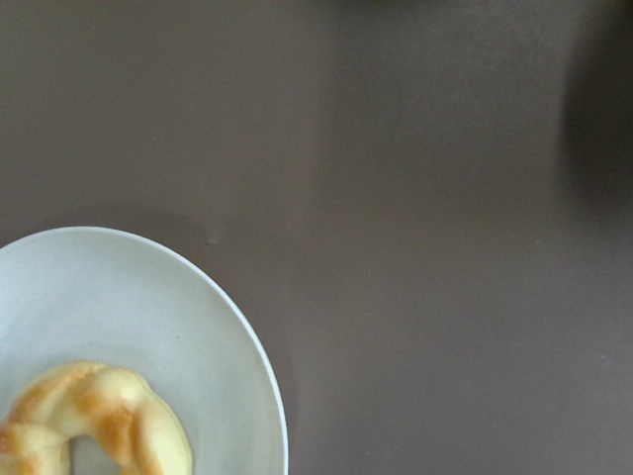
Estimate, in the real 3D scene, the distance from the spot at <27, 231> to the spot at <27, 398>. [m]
0.094 meters
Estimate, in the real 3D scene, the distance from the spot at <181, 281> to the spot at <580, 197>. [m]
0.190 meters
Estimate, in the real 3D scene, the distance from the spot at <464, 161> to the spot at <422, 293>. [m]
0.065 meters
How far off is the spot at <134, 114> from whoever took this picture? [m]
0.246 meters
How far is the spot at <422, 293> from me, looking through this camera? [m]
0.216 meters
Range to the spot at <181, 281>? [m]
0.226 meters
